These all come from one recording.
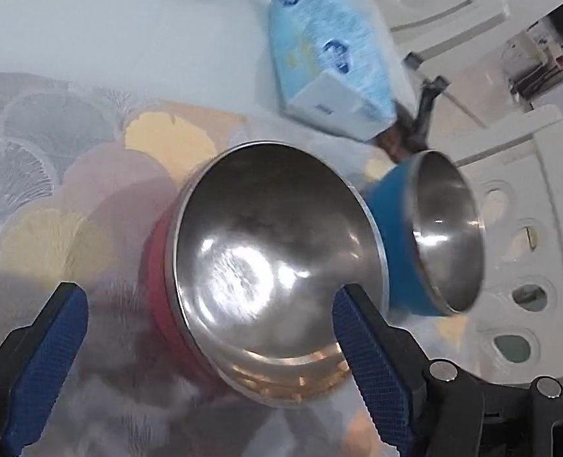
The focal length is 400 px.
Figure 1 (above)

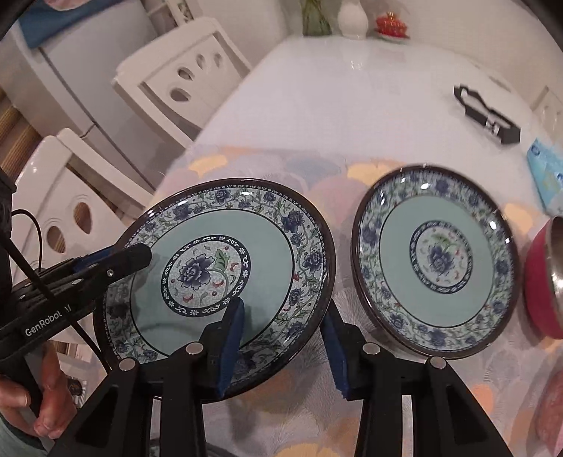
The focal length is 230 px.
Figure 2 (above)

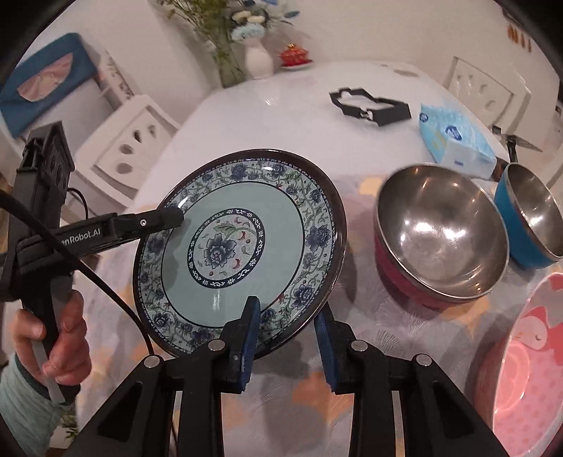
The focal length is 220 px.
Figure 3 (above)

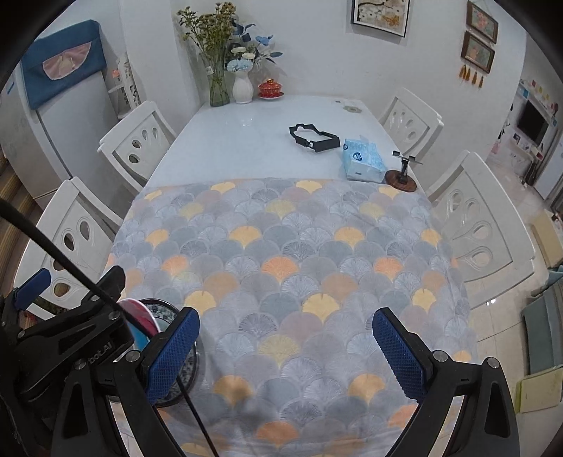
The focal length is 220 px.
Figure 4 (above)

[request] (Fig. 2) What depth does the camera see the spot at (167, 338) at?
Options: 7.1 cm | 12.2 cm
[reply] 12.2 cm
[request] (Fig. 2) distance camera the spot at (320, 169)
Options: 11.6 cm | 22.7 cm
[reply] 22.7 cm
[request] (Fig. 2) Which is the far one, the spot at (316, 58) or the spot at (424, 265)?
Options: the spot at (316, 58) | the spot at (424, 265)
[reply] the spot at (316, 58)
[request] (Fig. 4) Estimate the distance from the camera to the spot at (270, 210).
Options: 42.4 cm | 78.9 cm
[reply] 42.4 cm
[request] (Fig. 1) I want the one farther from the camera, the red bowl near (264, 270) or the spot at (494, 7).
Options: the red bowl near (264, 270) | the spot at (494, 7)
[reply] the spot at (494, 7)
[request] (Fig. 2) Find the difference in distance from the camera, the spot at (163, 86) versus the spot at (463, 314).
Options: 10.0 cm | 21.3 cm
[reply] 21.3 cm
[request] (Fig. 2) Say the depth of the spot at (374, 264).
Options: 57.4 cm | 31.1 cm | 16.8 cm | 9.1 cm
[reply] 16.8 cm
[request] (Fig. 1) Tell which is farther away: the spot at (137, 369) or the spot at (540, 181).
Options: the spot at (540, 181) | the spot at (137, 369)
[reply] the spot at (540, 181)
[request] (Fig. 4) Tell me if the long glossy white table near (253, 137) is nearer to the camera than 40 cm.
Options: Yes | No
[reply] No
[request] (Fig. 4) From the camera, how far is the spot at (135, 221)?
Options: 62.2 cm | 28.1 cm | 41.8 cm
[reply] 41.8 cm
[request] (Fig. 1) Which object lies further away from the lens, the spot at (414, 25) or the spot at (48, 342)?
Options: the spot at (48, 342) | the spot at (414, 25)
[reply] the spot at (414, 25)
